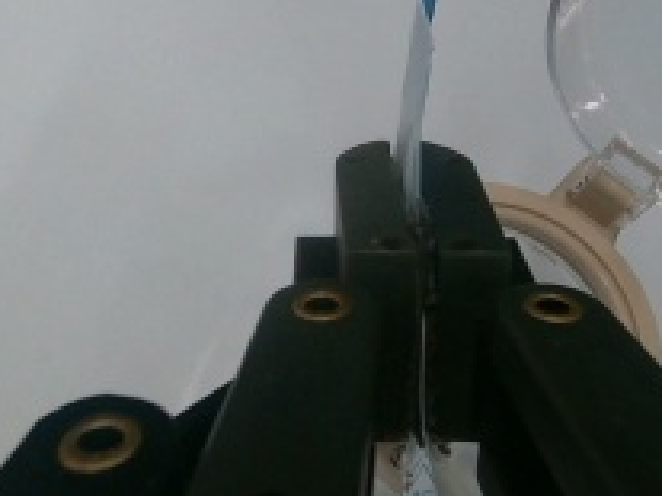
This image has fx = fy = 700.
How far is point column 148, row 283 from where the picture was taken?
About 251 mm

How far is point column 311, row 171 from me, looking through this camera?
About 275 mm

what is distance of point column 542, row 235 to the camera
About 174 mm

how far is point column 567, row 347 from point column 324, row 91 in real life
About 231 mm

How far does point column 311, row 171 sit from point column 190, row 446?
About 213 mm

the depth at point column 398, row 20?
About 306 mm

